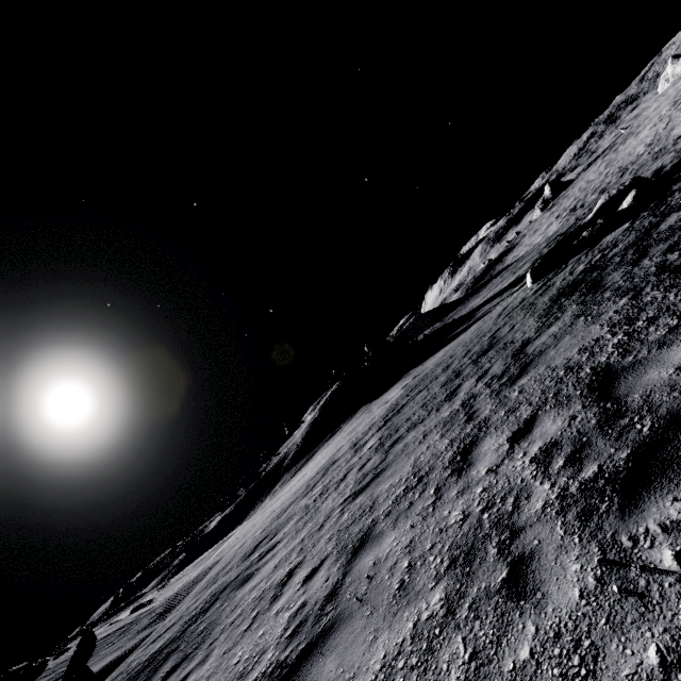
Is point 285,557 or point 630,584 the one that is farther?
point 285,557

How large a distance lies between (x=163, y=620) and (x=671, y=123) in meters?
59.8

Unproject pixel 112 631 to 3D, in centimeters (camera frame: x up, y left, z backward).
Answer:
(-1274, 999, -1491)

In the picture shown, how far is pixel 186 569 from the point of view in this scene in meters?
20.1

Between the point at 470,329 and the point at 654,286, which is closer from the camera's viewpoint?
the point at 654,286

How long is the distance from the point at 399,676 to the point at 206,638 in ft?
21.3

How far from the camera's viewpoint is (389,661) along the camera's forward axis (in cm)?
292

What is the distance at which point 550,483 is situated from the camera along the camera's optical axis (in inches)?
132

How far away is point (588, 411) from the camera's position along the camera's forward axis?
394cm

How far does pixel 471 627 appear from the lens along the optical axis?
8.61 feet

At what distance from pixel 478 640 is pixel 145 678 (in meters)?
8.88

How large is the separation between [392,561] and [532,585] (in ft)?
6.88

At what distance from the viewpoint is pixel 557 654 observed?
6.69 feet

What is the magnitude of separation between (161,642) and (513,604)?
34.7 ft

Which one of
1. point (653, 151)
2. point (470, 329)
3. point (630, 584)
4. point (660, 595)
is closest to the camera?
point (660, 595)

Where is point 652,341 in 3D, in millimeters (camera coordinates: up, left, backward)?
(-7, -3877, -4227)

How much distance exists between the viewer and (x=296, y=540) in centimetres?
839

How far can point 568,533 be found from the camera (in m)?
2.71

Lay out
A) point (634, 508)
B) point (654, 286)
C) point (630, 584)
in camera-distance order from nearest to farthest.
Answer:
point (630, 584), point (634, 508), point (654, 286)

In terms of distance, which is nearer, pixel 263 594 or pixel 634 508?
pixel 634 508

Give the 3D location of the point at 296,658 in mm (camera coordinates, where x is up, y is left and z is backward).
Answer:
(-3708, 515, -3975)

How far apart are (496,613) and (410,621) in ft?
3.12

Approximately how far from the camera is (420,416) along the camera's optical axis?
9688 millimetres
